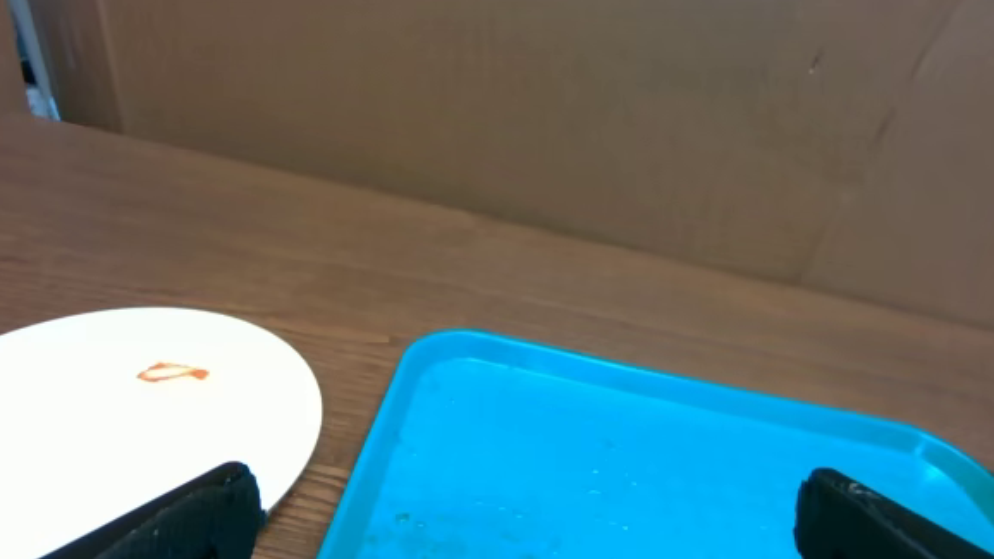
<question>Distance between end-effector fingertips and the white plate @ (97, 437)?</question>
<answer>27.7 cm</answer>
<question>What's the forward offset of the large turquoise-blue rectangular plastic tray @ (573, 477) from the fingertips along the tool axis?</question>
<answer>17.0 cm</answer>
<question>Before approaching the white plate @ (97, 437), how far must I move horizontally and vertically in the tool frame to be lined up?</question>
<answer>21.1 cm to the left and 11.0 cm down</answer>
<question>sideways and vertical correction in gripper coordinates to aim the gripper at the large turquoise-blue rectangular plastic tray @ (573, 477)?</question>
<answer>2.6 cm to the right and 16.1 cm down</answer>
